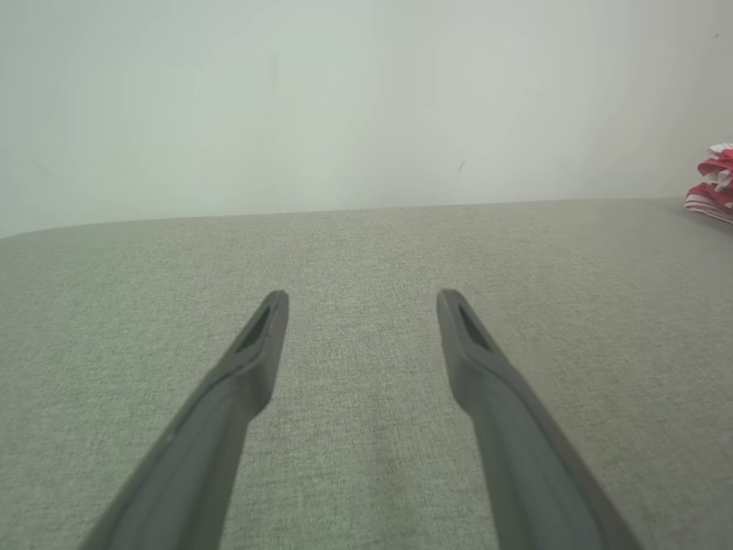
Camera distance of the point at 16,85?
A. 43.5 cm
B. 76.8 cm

A

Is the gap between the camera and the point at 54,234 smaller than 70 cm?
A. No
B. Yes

B

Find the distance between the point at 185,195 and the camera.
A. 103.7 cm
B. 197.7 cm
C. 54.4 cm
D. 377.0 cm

C

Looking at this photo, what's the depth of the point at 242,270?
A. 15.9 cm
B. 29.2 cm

B

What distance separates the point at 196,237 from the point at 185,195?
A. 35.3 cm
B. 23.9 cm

B

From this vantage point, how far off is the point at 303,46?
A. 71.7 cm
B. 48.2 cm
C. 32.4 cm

B

